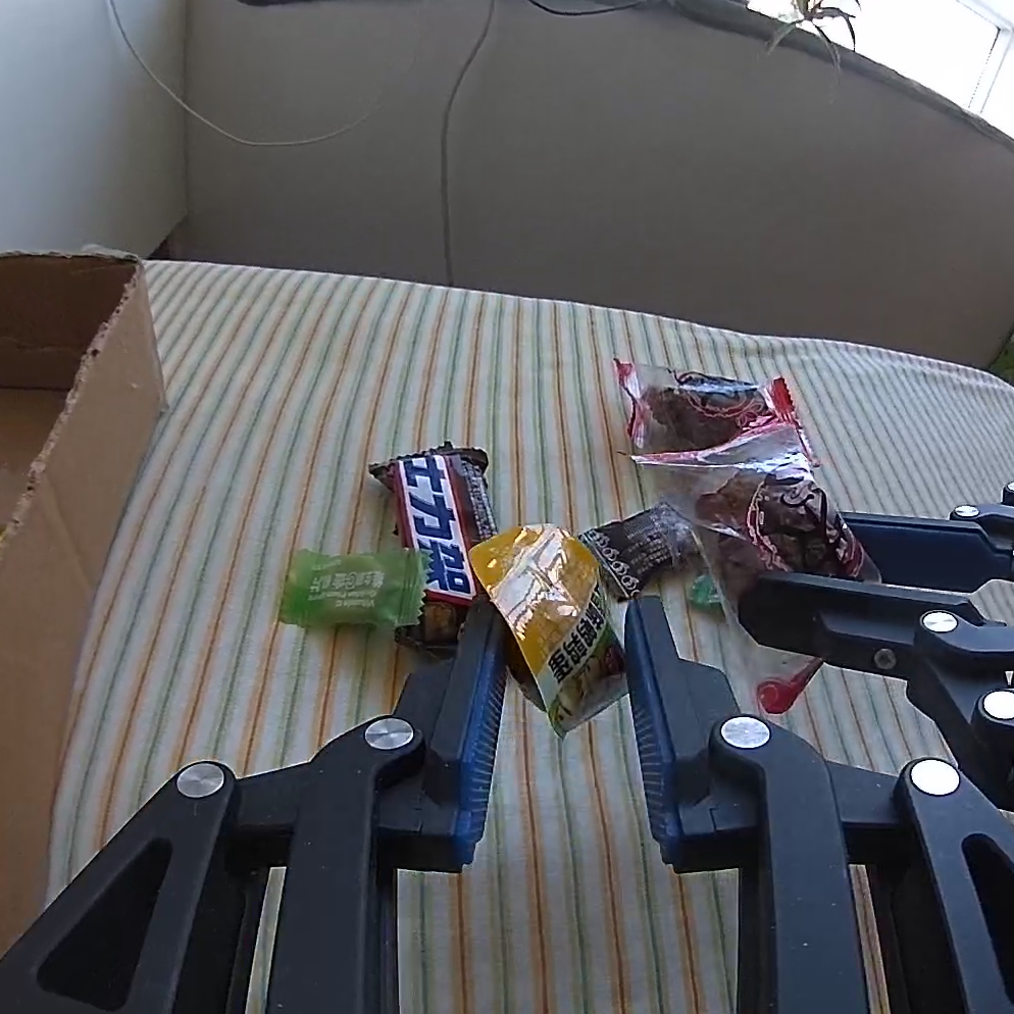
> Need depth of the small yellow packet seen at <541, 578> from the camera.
0.114 m
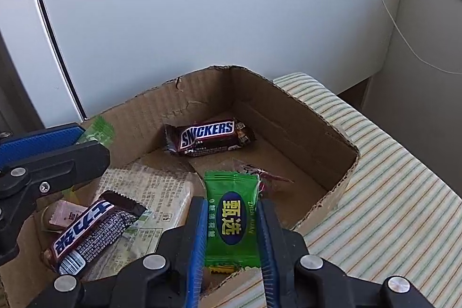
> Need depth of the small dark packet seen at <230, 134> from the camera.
0.264 m
